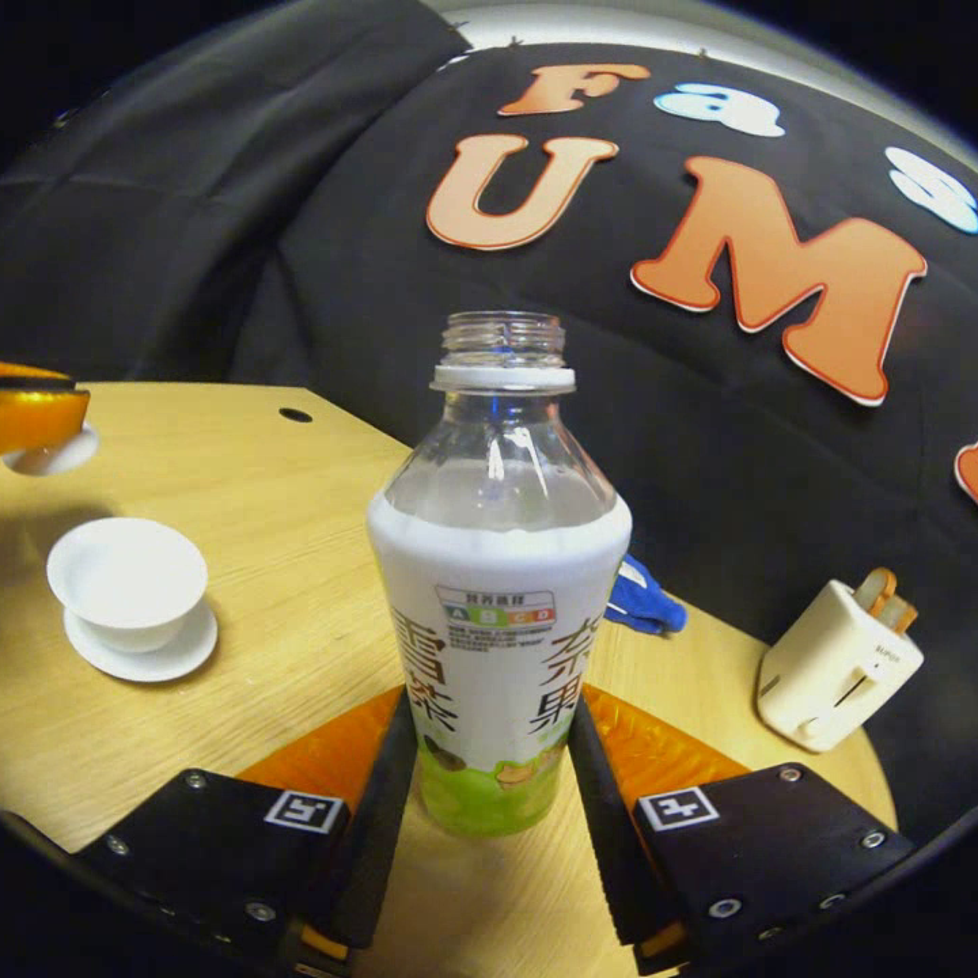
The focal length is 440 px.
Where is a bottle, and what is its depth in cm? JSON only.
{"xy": [497, 514], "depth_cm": 7.1}
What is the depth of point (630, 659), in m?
0.363
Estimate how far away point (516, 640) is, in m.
0.074
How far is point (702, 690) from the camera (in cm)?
34.7
